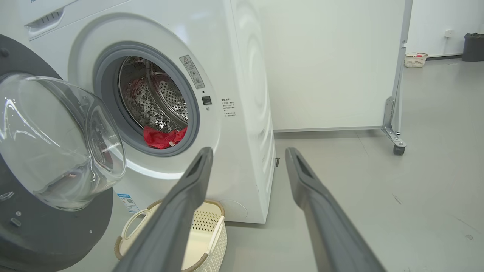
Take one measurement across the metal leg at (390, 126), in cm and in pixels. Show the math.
Real size ~ 24.7 cm
Endpoints: (385, 104), (398, 154)
Size in the image = sqrt((398 - 385)**2 + (154 - 104)**2) = 52 px
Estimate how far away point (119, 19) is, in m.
0.393
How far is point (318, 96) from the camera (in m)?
0.913
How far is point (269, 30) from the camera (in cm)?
81.0
